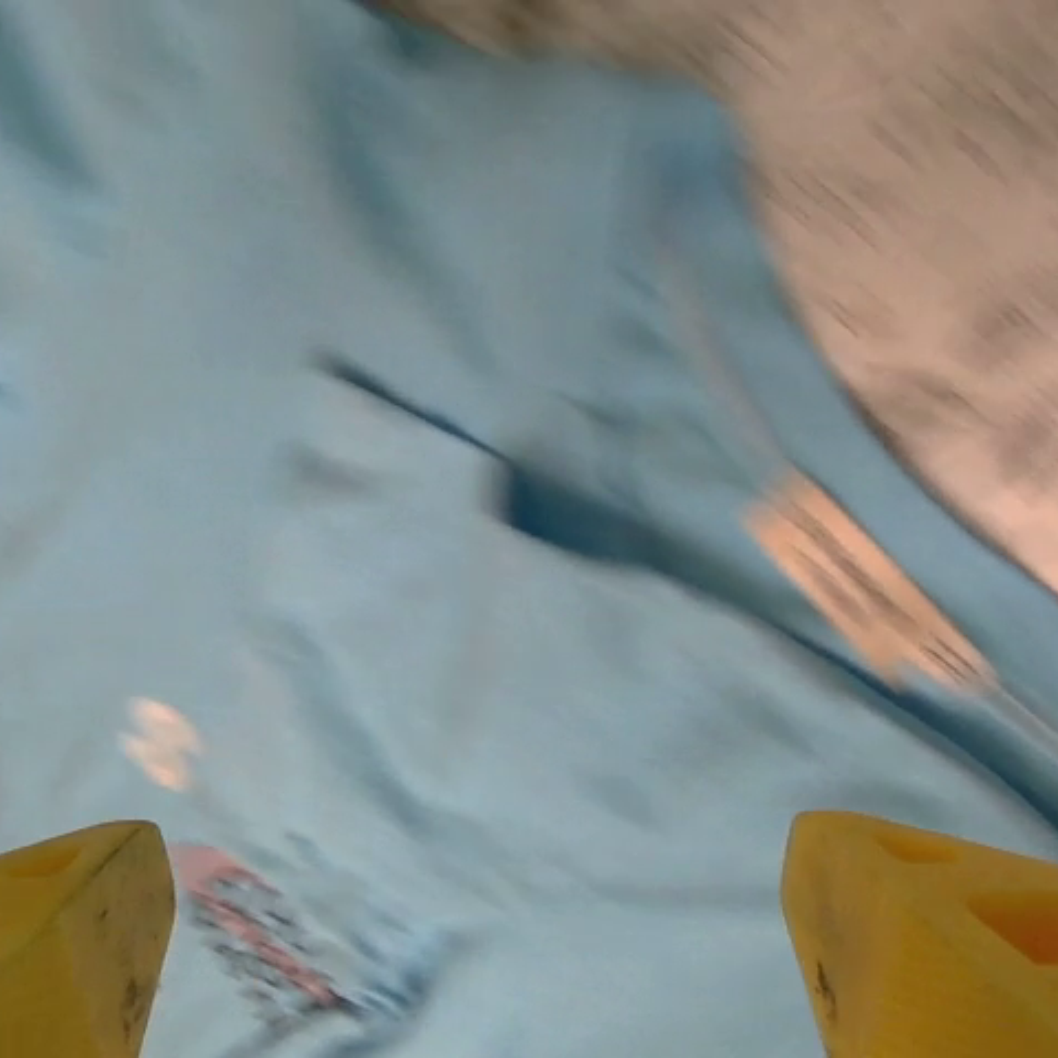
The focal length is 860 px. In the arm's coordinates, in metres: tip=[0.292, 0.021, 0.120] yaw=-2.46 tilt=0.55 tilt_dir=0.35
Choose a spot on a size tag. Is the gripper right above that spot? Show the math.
Size tag: at (849, 578)
Spot straight below the gripper: (728, 573)
Error right in the picture ≈ 0.024 m
Error up in the picture ≈ 0.002 m
Picture right, in the arm's axes = (cos(yaw), sin(yaw)) = (cos(-2.46), sin(-2.46)) = (-0.777, -0.630)
Picture up, in the arm's axes = (-sin(yaw), cos(yaw)) = (0.630, -0.777)
Move = error right * picture right + error up * picture up = 0.024 * (-0.777, -0.630) + 0.002 * (0.630, -0.777) = (-0.017, -0.017) m
Goal = tip + move = (0.292, 0.021) + (-0.017, -0.017) = (0.275, 0.004) m
Distance to move = sqrt((-0.017)^2 + (-0.017)^2) = 0.024 m
Lined up (within 0.02 m)? 0.024 >= 0.02, so no
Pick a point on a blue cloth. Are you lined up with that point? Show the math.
Blue cloth: at (395, 375)
Spot straight below the gripper: (728, 573)
Error right in the picture ≈ -0.084 m
Error up in the picture ≈ 0.040 m
Picture right, in the arm's axes = (cos(yaw), sin(yaw)) = (cos(-2.46), sin(-2.46)) = (-0.777, -0.630)
Picture up, in the arm's axes = (-sin(yaw), cos(yaw)) = (0.630, -0.777)
Move = error right * picture right + error up * picture up = -0.084 * (-0.777, -0.630) + 0.040 * (0.630, -0.777) = (0.090, 0.022) m
Goal = tip + move = (0.292, 0.021) + (0.090, 0.022) = (0.382, 0.043) m
Distance to move = sqrt(0.090^2 + 0.022^2) = 0.093 m
Lined up (within 0.02 m)? 0.093 >= 0.02, so no
